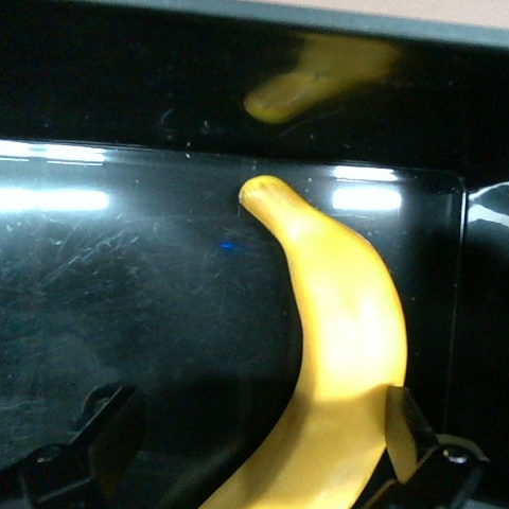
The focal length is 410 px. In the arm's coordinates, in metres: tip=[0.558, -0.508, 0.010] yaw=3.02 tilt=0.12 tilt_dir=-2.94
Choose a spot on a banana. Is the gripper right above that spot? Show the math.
Banana: at (336, 405)
Going straight down, the gripper lands at: (263, 401)
Error right in the picture ≈ 0.025 m
Error up in the picture ≈ 0.009 m
Picture right, in the arm's axes = (cos(yaw), sin(yaw)) = (cos(3.02), sin(3.02)) = (-0.993, 0.121)
Picture up, in the arm's axes = (-sin(yaw), cos(yaw)) = (-0.121, -0.993)
Move = error right * picture right + error up * picture up = 0.025 * (-0.993, 0.121) + 0.009 * (-0.121, -0.993) = (-0.026, -0.006) m
New position = tip + move = (0.558, -0.508) + (-0.026, -0.006) = (0.532, -0.514) m
Distance to move = sqrt((-0.026)^2 + (-0.006)^2) = 0.027 m
Lined up (within 0.02 m)? 0.027 >= 0.02, so no
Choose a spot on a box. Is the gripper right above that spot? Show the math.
Box: at (75, 276)
Going straight down, the gripper lands at: (263, 401)
Error right in the picture ≈ -0.074 m
Error up in the picture ≈ 0.056 m
Picture right, in the arm's axes = (cos(yaw), sin(yaw)) = (cos(3.02), sin(3.02)) = (-0.993, 0.121)
Picture up, in the arm's axes = (-sin(yaw), cos(yaw)) = (-0.121, -0.993)
Move = error right * picture right + error up * picture up = -0.074 * (-0.993, 0.121) + 0.056 * (-0.121, -0.993) = (0.067, -0.065) m
New position = tip + move = (0.558, -0.508) + (0.067, -0.065) = (0.625, -0.573) m
Distance to move = sqrt(0.067^2 + (-0.065)^2) = 0.093 m
Lined up (within 0.02 m)? 0.093 >= 0.02, so no
